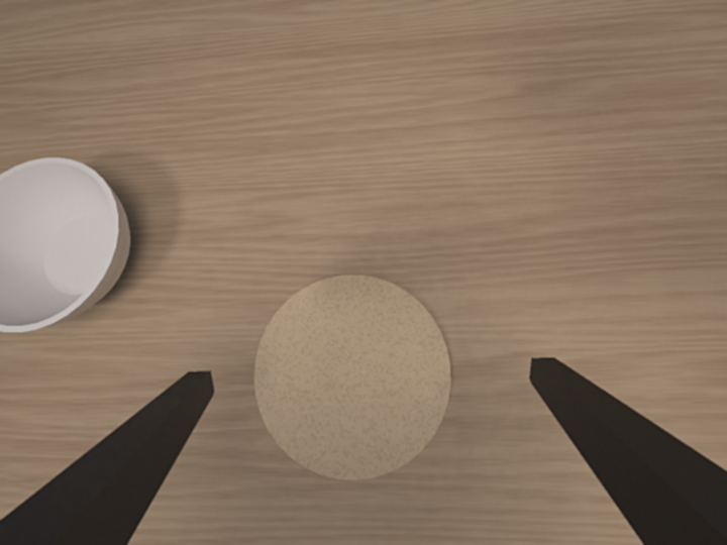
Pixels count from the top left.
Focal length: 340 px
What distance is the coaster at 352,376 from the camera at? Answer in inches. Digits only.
7.0
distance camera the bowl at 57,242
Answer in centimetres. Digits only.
20.8
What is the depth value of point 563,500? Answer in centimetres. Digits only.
16.1
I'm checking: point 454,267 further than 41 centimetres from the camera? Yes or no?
no
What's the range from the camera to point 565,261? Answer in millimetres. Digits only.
184
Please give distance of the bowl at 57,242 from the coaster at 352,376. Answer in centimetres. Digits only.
19.7
